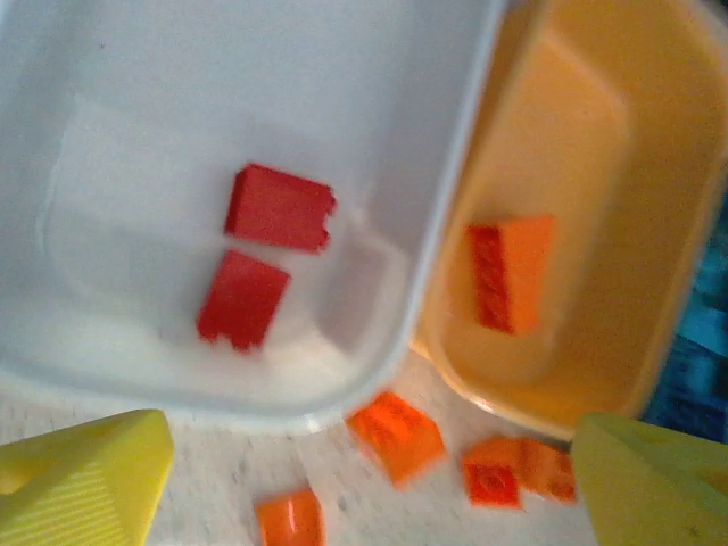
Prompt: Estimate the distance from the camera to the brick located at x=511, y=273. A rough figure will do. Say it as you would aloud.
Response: Twenty-four centimetres.

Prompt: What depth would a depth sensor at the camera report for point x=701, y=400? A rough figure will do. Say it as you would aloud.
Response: Thirty-one centimetres.

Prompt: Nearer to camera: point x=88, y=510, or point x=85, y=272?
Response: Point x=88, y=510.

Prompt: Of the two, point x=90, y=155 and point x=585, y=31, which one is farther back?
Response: Point x=585, y=31.

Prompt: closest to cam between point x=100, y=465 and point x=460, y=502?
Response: Point x=100, y=465.

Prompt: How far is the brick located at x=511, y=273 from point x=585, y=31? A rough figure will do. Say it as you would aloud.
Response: Sixteen centimetres.

